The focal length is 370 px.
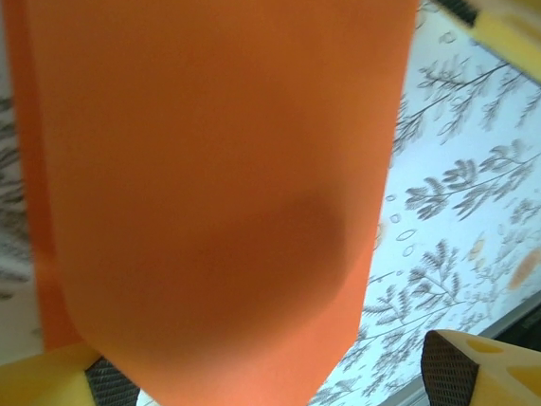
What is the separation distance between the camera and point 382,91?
0.11m

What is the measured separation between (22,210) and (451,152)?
14.3 cm

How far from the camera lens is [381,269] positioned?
6.14 inches

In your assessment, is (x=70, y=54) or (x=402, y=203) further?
(x=402, y=203)

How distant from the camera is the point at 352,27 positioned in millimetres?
92

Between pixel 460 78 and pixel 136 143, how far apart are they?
0.11 meters

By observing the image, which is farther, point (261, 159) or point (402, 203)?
point (402, 203)

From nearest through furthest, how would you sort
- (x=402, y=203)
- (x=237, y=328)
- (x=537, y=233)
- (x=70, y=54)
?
(x=70, y=54)
(x=237, y=328)
(x=402, y=203)
(x=537, y=233)

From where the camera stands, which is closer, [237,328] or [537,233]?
[237,328]

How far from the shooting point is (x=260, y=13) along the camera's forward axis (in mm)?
78

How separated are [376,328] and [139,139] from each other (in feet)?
0.49

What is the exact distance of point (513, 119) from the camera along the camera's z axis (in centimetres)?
16.1

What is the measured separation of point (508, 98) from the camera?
15.1cm

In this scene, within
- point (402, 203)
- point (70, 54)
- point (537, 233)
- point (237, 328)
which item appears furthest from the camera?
point (537, 233)

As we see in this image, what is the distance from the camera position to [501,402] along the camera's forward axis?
6.0 centimetres

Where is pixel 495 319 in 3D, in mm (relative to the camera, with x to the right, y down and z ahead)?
(181, 94, 291)

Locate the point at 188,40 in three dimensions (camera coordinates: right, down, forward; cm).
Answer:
(-1.6, -3.1, 7.2)

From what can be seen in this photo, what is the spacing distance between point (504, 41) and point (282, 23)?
62 millimetres

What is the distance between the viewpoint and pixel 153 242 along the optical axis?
0.09 m

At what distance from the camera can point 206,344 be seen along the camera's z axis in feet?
0.35

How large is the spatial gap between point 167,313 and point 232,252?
23mm

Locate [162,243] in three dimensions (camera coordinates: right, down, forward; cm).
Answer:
(-2.5, 1.0, 8.7)

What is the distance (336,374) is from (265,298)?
92mm
